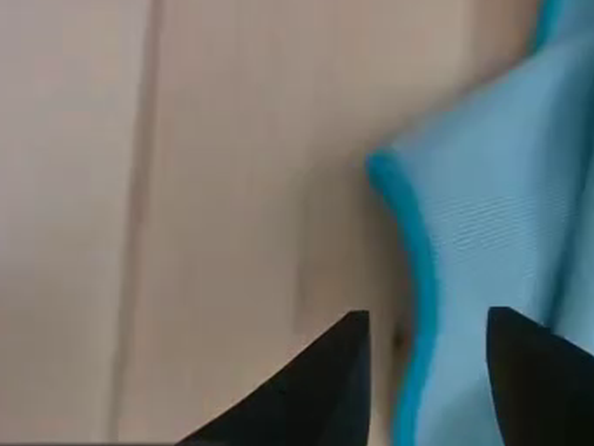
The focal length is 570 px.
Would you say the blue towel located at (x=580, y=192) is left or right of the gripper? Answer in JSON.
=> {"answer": "right"}
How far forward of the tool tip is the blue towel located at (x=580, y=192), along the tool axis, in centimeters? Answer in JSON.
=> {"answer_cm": 8.9}
